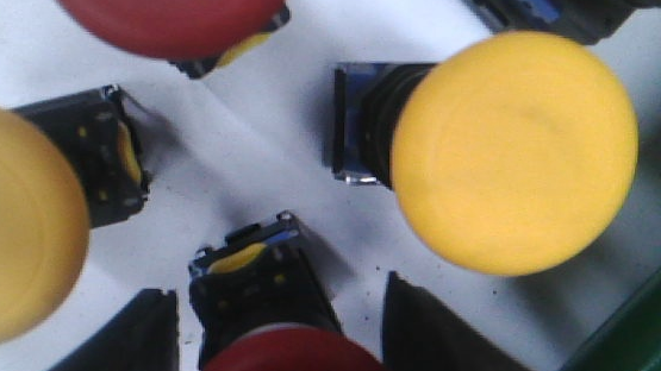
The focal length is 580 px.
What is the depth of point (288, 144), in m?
0.161
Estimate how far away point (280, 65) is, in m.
0.156
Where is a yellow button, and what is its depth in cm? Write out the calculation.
Pixel: (513, 152)
Edges: (407, 219), (624, 89)
Span in the image = sqrt((624 - 407)^2 + (219 - 89)^2) = 253 px
Real span: about 3.8 cm
Distance = focal length * real span / span in the image = 580 * 3.8 / 253 = 8.7 cm
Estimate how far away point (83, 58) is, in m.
0.151
